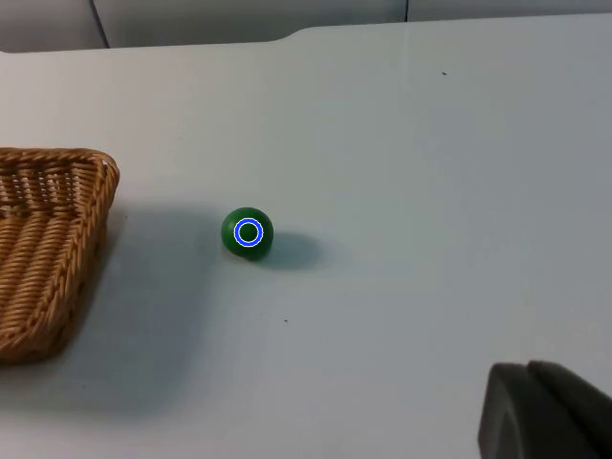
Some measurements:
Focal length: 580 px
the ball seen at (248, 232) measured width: 0.044 m
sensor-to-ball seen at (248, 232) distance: 0.475 m
